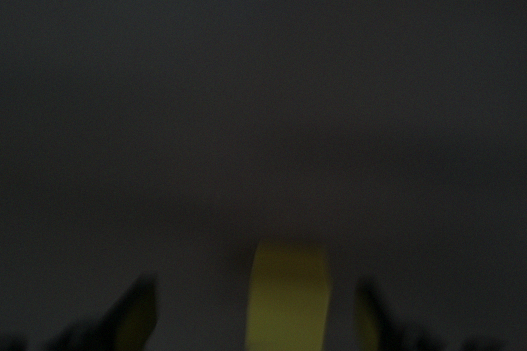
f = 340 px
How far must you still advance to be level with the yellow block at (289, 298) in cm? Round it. Roughly 4 centimetres.
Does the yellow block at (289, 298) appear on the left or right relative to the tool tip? Looks like right.
